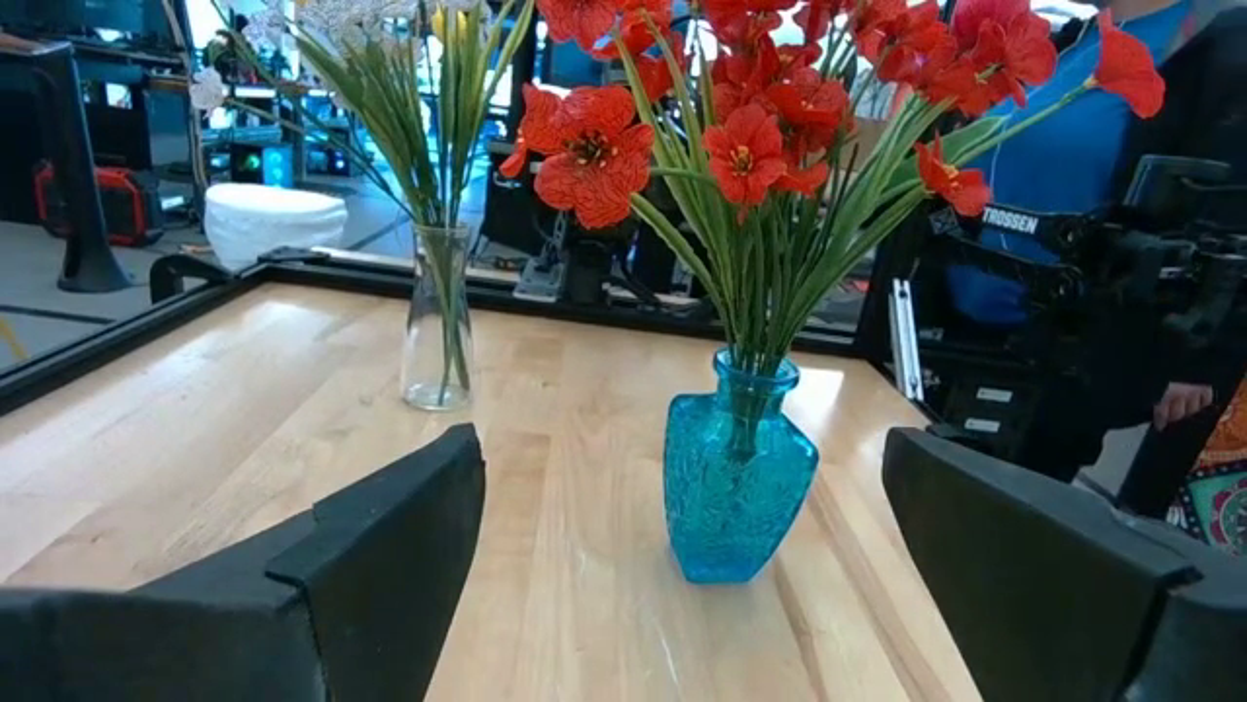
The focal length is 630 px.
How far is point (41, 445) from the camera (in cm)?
38.2
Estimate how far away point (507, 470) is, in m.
0.44
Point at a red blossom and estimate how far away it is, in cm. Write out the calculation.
Position in the image: (743, 143)
Endpoints: (729, 116), (766, 191)
Size in the image = √((766 − 729)² + (191 − 116)²) = 84 px
Real size ≈ 3.0 cm
Depth = focal length × real size / size in the image = 630 × 3.0 / 84 = 22.5 cm
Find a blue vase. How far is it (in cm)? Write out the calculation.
Position in the image: (737, 457)
Endpoints: (665, 466), (815, 466)
Size in the image = 815 − 665 = 150 px
Real size ≈ 7.8 cm
Depth = focal length × real size / size in the image = 630 × 7.8 / 150 = 32.8 cm
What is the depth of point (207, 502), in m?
0.36
